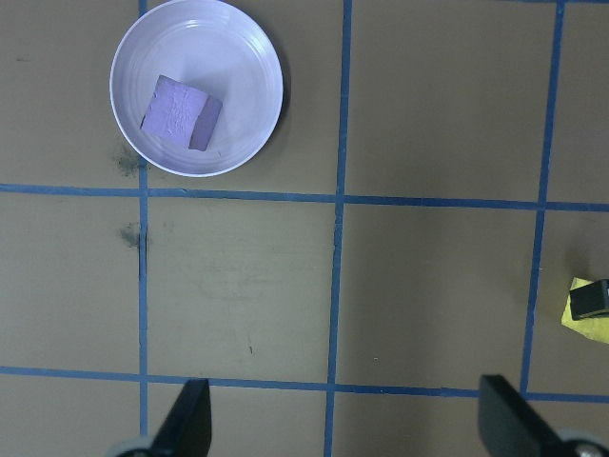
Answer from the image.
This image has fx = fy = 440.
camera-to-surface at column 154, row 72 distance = 52.1 cm.
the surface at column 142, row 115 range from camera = 52.4 cm.
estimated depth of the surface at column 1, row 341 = 56.4 cm.
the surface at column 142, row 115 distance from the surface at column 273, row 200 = 18.6 cm.
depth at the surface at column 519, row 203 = 52.5 cm.
